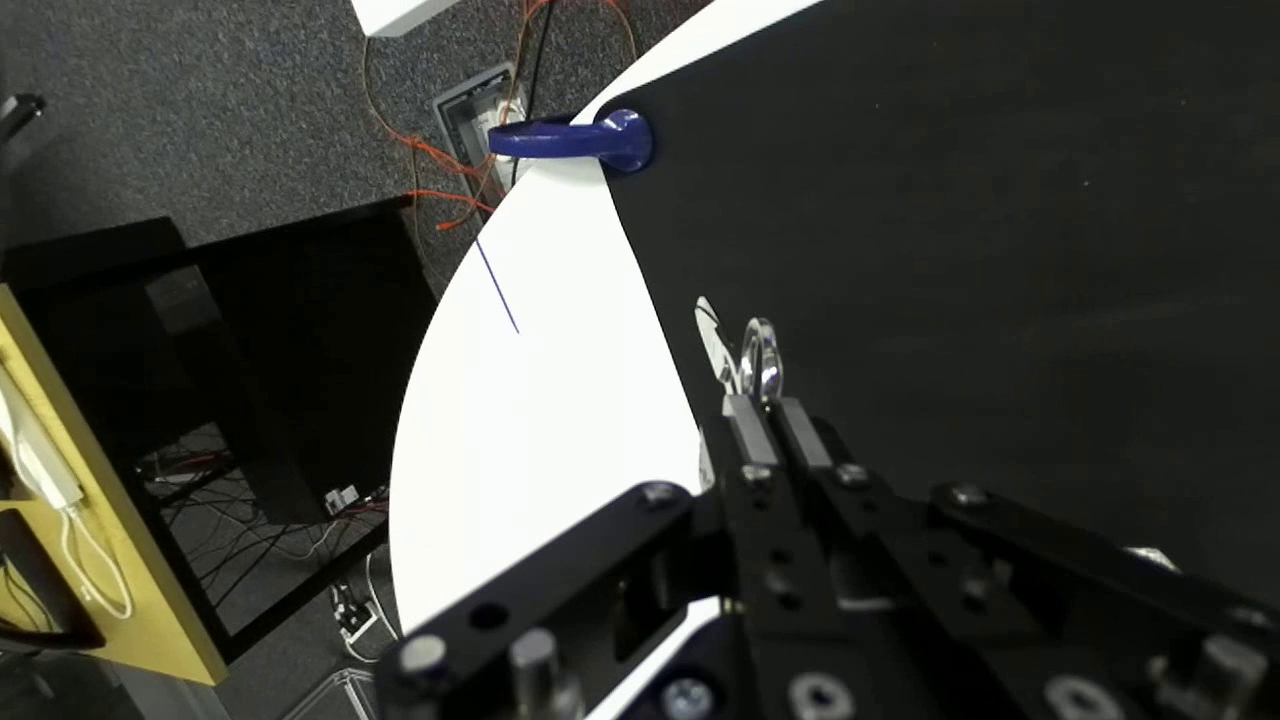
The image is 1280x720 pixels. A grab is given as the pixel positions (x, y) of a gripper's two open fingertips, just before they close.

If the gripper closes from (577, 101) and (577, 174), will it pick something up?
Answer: Yes

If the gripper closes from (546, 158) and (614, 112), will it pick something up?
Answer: No

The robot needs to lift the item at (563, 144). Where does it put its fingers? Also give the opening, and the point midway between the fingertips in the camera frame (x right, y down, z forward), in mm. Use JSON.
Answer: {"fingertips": [[570, 101], [577, 173]], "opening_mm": 36, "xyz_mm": [-29, -116, 361]}

